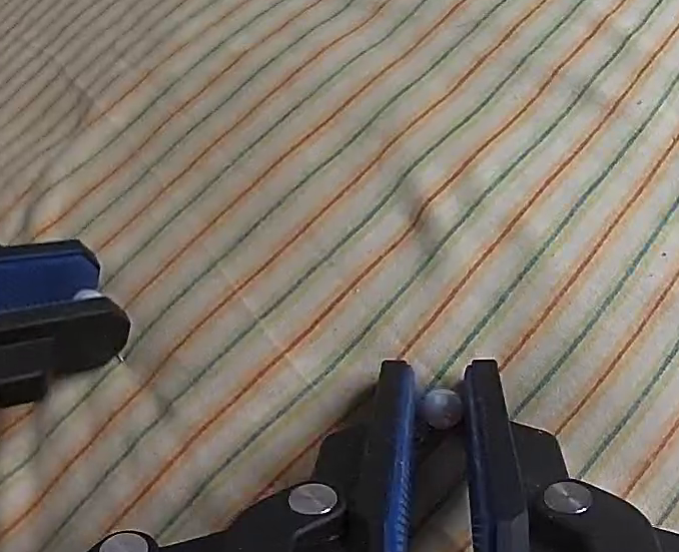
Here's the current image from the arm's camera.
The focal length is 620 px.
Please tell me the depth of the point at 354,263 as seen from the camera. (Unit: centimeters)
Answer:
about 13.7cm
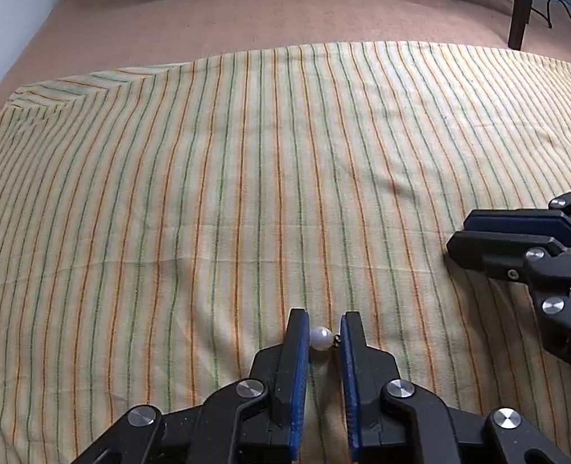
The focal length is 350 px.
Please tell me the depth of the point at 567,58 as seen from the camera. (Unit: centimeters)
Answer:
about 26.3cm
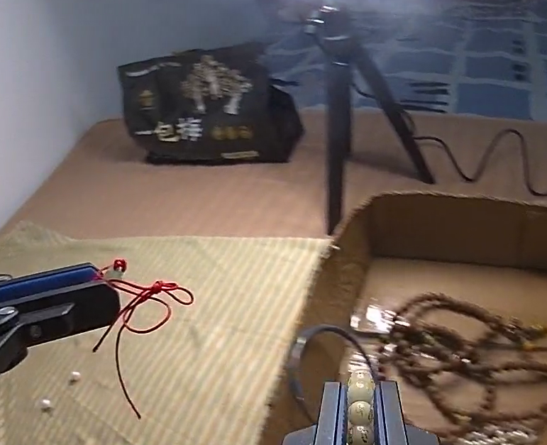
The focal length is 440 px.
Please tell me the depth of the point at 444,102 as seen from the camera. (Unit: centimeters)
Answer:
about 57.8cm
